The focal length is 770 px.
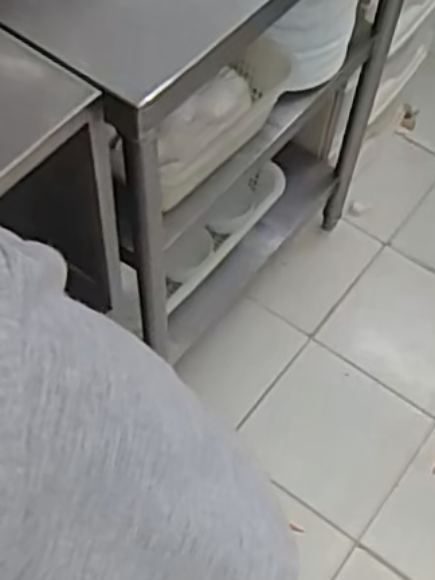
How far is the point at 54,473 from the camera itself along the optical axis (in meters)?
0.165

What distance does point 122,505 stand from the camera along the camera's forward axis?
0.189 meters

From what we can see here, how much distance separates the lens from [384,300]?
159.4 centimetres

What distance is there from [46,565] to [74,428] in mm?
31

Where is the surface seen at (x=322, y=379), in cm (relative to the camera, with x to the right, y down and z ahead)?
(20.9, 18.0, 150.7)

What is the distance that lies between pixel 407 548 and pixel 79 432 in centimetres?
128.9

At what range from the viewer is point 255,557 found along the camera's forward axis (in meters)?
0.256

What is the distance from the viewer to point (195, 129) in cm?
104.9

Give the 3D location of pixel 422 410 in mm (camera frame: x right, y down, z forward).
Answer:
(400, 237, 1476)

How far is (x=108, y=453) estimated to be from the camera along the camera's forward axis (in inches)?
7.12

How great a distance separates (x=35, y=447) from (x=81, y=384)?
0.021 metres

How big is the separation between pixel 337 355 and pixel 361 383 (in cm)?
7.5

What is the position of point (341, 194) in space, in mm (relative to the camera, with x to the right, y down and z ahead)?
(252, -189, 1578)

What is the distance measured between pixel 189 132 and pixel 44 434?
0.914 m

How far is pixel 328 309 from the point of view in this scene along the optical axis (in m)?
1.580

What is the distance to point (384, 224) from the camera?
5.541 ft

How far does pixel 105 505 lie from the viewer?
0.599ft
